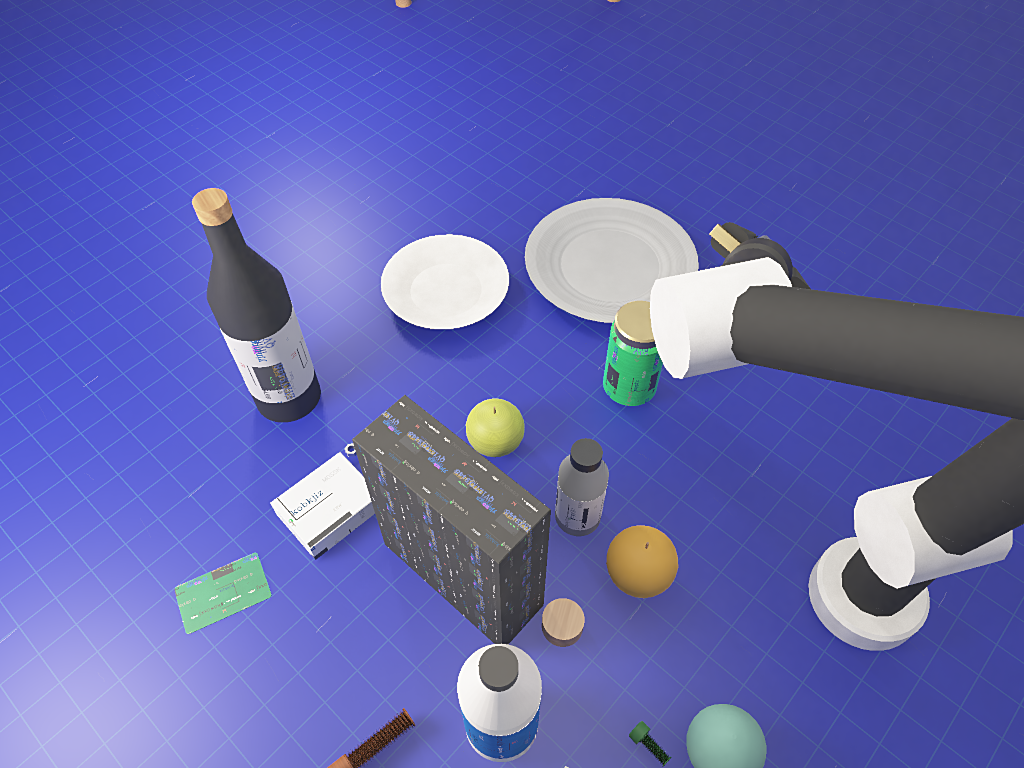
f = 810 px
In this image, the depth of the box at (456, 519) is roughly 24.6 inches.
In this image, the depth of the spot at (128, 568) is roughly 32.5 inches.
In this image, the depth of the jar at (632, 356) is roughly 33.8 inches.
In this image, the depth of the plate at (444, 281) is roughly 41.3 inches.
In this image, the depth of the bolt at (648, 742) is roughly 28.1 inches.
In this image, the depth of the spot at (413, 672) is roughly 30.1 inches.
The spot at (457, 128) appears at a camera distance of 48.9 inches.
